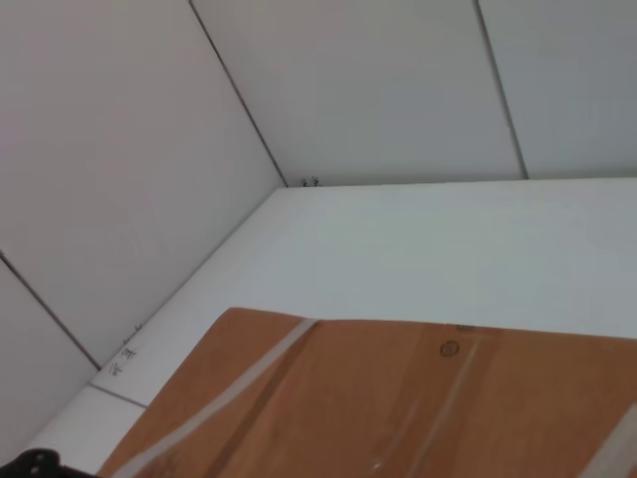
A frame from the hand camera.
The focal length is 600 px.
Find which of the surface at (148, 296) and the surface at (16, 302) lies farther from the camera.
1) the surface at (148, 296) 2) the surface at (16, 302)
1
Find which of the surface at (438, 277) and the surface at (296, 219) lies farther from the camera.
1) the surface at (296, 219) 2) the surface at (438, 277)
1
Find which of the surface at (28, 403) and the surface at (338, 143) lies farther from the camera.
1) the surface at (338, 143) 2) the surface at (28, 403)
1
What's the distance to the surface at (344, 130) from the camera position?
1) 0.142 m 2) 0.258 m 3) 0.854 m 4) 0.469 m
3
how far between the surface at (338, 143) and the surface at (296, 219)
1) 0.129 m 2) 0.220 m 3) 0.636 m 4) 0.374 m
1
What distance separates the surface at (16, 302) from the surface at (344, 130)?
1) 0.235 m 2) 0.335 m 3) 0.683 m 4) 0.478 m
4
